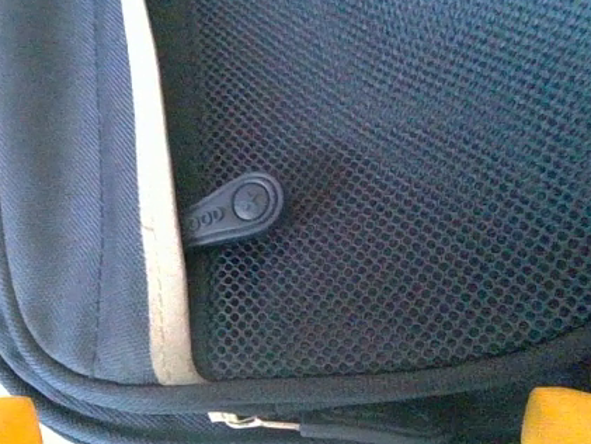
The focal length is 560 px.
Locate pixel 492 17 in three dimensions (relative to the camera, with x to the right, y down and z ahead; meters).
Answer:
(0.039, -0.041, 0.111)

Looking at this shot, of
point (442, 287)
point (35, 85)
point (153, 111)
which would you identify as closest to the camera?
point (442, 287)

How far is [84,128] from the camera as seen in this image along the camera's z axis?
141 millimetres

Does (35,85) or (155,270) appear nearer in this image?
(155,270)

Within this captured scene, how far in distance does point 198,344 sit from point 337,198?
0.139 feet

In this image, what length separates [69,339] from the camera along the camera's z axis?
12.8cm

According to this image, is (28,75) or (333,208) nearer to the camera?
(333,208)

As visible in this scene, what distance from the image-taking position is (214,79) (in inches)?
5.22

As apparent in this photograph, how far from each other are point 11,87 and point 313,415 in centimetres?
11.7

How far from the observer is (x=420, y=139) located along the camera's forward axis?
113mm

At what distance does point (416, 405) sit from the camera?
4.07 inches

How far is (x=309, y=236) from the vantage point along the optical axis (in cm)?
11.5

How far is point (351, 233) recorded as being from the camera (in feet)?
0.37

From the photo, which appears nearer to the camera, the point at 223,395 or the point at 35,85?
the point at 223,395

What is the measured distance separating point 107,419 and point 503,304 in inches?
3.58

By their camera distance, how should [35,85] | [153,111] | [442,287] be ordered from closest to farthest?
1. [442,287]
2. [153,111]
3. [35,85]

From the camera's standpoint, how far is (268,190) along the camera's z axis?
116 mm

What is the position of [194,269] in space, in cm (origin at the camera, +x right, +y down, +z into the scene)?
(-2.2, 1.0, 12.1)

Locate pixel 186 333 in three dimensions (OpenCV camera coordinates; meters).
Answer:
(-0.023, 0.023, 0.116)

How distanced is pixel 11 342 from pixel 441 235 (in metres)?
0.11

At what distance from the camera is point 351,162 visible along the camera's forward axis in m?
0.12

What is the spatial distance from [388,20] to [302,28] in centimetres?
2.0

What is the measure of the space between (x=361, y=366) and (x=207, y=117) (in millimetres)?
67
